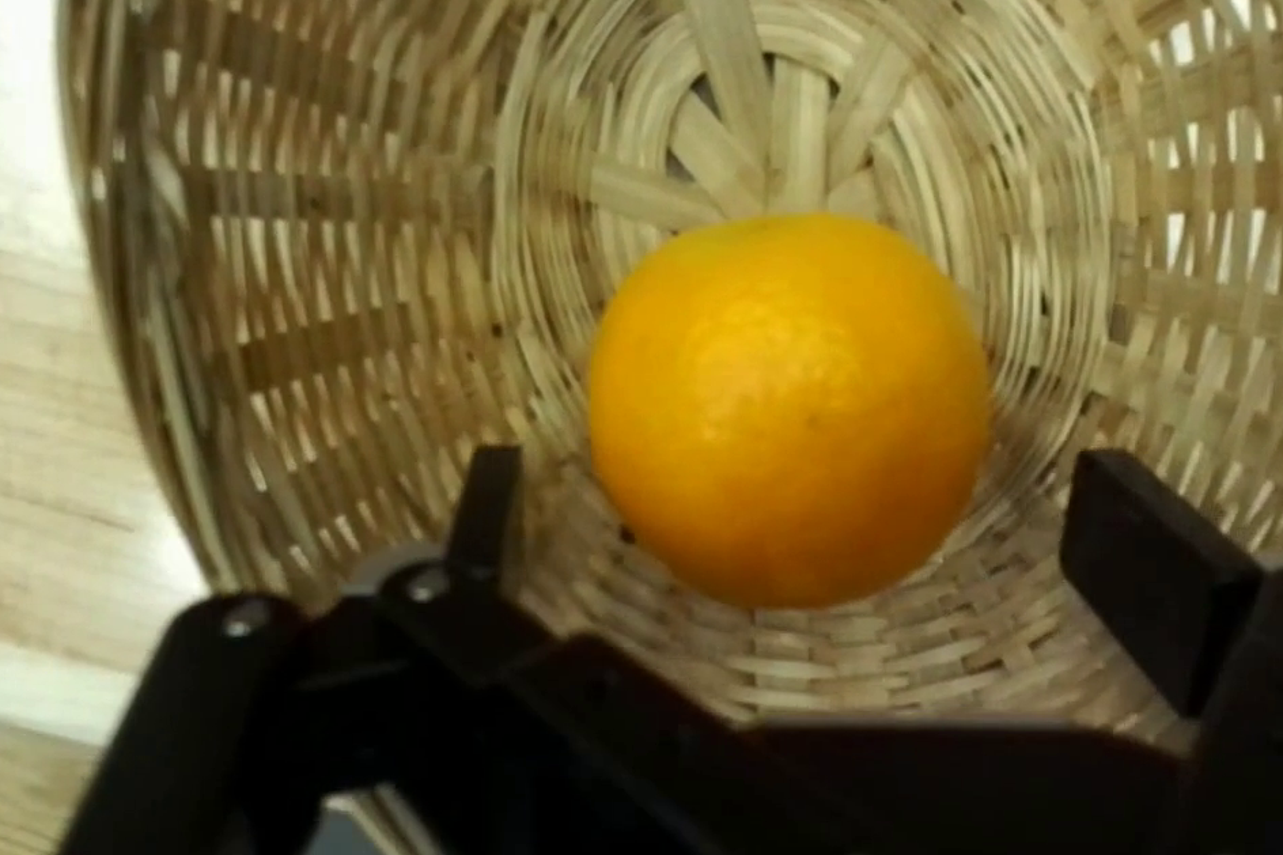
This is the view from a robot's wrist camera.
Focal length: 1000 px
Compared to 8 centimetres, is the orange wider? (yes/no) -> No.
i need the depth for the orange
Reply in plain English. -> Along the camera's viewing axis, the orange is 11.8 centimetres out.
